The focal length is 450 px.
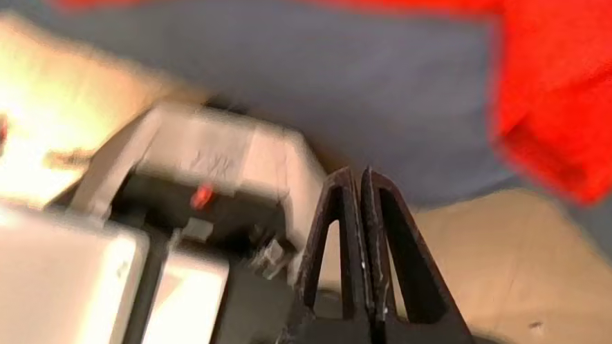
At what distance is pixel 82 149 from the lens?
1.047 meters

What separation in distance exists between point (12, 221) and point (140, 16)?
0.708ft

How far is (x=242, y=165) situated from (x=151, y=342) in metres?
0.352

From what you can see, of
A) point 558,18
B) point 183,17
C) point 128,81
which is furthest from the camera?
point 128,81

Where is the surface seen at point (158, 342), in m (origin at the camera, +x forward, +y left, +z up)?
(0.329, 0.111, -0.128)

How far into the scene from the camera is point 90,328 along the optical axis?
34.9 centimetres

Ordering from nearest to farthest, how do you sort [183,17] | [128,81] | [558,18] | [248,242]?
[558,18]
[183,17]
[248,242]
[128,81]

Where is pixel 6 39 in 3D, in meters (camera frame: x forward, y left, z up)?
(1.134, 0.741, 0.328)

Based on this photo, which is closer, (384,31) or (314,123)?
(384,31)

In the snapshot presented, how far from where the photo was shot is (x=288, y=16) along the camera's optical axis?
0.338 m

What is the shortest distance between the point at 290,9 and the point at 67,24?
32.0 cm

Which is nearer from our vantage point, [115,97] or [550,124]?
[550,124]

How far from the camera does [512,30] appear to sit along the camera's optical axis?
0.881 ft

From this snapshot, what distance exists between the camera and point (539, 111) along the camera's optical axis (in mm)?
283

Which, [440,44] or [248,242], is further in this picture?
[248,242]

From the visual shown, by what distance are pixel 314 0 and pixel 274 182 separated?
1.152ft

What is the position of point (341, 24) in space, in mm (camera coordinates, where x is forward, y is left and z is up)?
(323, -25, 105)

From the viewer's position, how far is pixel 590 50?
0.821ft

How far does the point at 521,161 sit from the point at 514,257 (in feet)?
1.704

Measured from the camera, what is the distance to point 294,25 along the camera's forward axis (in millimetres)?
340

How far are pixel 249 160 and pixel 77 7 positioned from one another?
28.2 cm

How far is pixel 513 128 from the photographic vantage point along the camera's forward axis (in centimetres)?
30.3

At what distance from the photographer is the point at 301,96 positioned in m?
0.419
